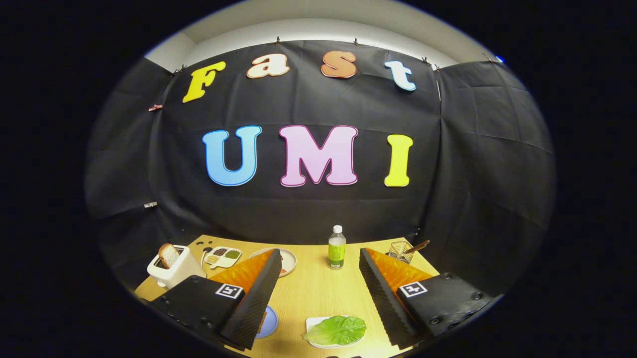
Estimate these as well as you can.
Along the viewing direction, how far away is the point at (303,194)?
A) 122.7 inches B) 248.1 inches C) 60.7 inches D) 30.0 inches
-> D
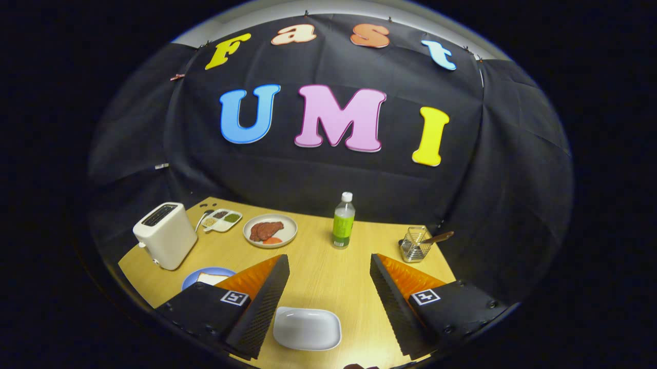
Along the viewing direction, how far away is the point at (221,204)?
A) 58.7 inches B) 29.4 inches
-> B
